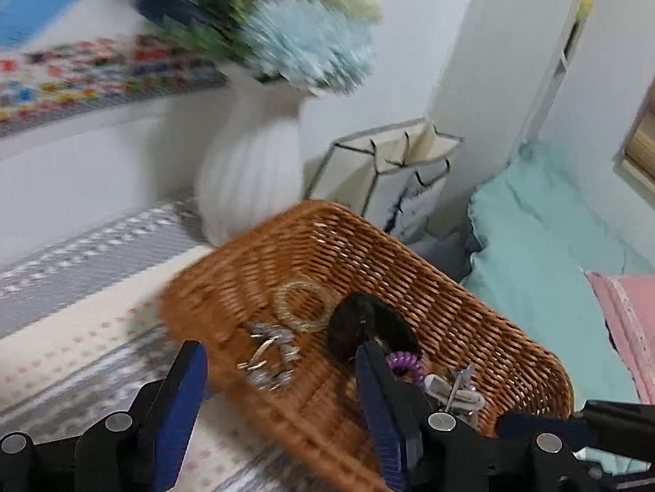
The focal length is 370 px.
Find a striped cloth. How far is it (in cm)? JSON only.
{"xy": [52, 344], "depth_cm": 23.2}
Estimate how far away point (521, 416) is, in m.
0.151
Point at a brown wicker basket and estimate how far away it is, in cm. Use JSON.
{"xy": [317, 240], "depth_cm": 32.8}
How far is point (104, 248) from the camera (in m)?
0.300
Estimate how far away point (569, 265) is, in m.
0.545
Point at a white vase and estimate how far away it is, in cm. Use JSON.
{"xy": [250, 175], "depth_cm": 27.9}
